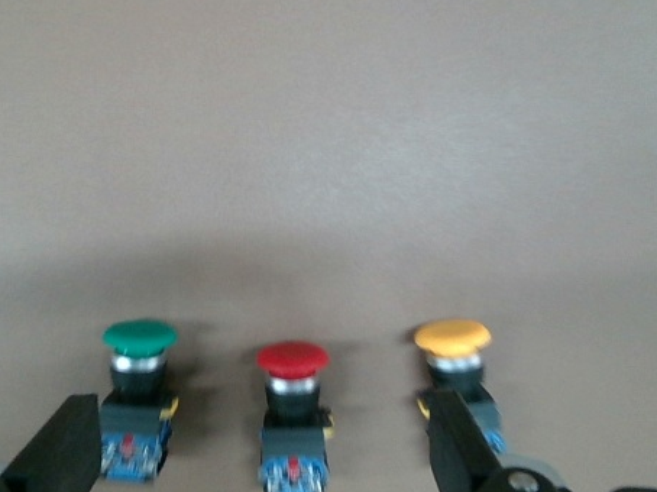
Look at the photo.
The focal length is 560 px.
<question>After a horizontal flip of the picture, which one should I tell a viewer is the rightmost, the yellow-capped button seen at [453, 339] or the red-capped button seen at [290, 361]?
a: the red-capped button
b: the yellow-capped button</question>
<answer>a</answer>
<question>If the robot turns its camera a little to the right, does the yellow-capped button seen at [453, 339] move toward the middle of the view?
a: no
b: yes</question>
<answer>b</answer>
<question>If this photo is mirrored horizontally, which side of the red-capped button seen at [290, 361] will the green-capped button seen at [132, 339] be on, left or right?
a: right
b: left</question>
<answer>a</answer>
